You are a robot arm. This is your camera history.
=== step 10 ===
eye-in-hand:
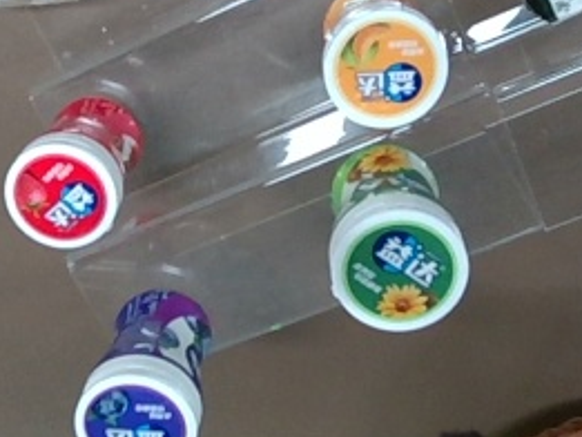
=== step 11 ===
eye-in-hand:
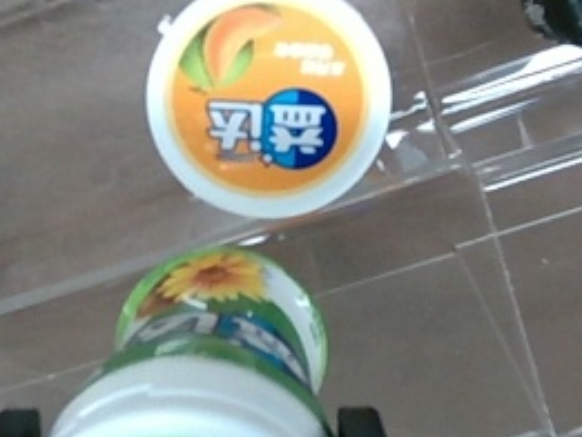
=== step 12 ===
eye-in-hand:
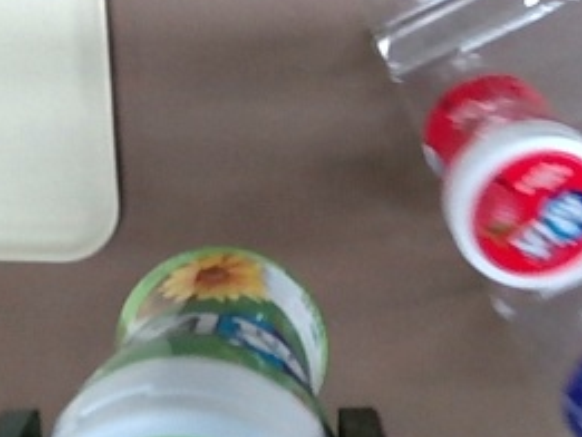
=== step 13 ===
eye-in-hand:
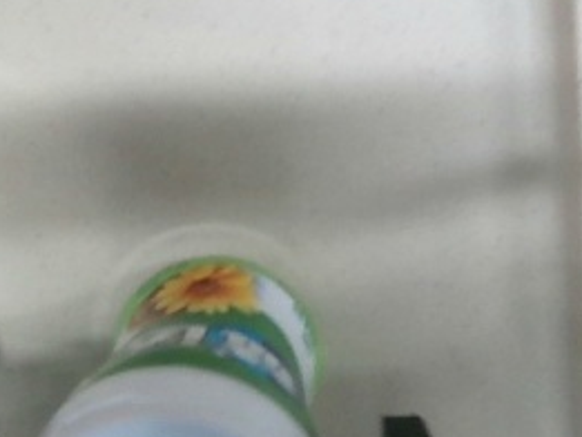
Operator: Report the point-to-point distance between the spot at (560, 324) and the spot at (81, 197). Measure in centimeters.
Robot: About 12.0 cm apart.
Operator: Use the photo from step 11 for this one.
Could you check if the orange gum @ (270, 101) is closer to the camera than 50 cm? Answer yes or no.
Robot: yes
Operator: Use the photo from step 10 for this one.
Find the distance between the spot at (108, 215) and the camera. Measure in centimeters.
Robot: 41.0 cm, roughly.
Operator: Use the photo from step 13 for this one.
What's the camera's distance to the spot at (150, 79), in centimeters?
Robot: It's roughly 20.0 cm from the lens.
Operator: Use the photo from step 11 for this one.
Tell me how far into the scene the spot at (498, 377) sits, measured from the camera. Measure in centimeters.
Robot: Roughly 39.0 cm from the viewpoint.
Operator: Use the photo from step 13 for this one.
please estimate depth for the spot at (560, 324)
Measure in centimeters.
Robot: Roughly 21.3 cm.
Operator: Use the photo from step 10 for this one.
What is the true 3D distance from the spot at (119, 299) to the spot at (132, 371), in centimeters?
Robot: It's about 8.4 cm.
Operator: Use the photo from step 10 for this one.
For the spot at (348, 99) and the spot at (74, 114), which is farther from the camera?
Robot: The spot at (74, 114).
